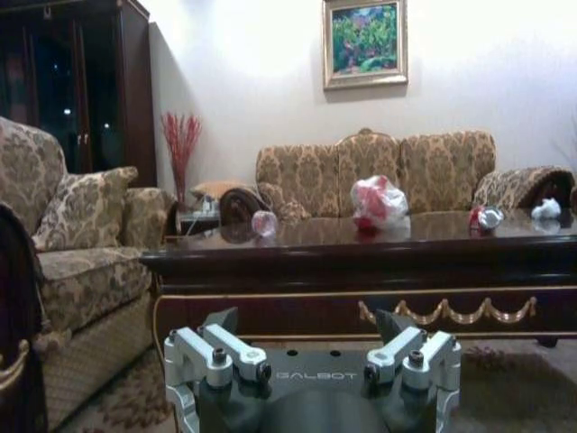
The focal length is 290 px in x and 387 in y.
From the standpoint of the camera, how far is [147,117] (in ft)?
9.815

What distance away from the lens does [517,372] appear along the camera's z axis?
1.223m

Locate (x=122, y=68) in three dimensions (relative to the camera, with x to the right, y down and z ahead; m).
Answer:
(-1.549, -1.025, 2.670)

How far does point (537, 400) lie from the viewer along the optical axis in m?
1.063

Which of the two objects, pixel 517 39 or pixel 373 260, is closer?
pixel 373 260

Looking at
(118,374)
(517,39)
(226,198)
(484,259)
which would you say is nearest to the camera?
(484,259)

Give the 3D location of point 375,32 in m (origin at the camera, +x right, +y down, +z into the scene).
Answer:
(0.801, -1.319, 2.781)

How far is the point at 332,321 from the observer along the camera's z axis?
2.674 feet

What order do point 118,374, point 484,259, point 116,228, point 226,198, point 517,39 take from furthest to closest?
point 517,39
point 226,198
point 116,228
point 118,374
point 484,259

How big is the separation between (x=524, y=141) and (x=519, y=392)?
2.253 m

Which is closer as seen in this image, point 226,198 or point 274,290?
point 274,290

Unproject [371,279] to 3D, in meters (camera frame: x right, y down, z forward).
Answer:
(0.218, 0.125, 0.792)

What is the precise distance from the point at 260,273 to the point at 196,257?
0.598ft

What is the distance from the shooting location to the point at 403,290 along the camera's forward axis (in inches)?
30.96

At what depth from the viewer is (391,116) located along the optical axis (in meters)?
2.811

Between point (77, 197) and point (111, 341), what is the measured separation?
0.641m

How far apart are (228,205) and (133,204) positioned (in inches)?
25.03

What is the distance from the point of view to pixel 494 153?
2.395 m

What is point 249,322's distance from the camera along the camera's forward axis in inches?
33.27

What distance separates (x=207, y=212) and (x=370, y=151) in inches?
56.09

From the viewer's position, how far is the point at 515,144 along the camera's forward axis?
267.7cm

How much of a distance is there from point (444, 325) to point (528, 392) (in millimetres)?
666

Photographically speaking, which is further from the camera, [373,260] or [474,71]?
[474,71]
